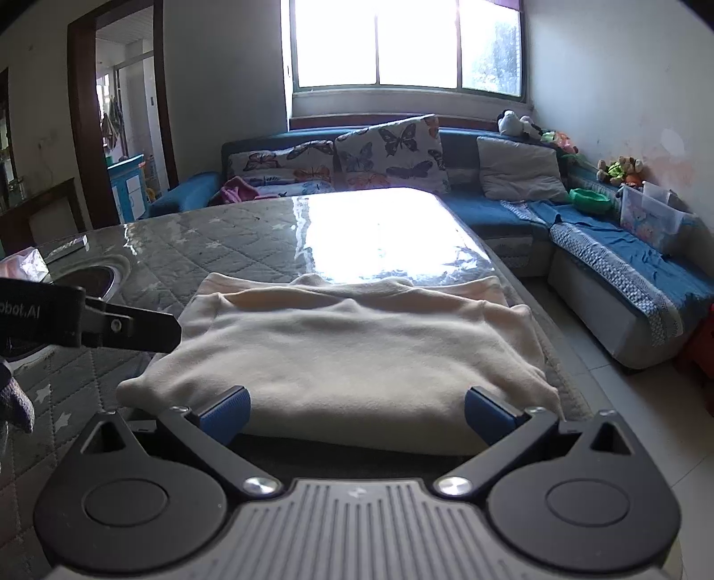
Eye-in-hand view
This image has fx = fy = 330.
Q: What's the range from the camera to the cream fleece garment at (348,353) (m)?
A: 0.217 meters
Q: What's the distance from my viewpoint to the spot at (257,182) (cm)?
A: 168.1 centimeters
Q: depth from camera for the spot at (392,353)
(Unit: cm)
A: 21.6 centimeters
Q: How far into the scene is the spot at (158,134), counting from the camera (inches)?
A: 135.8 inches
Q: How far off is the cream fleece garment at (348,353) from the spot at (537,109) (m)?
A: 3.198 meters
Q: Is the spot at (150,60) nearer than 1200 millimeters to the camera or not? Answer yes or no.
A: no
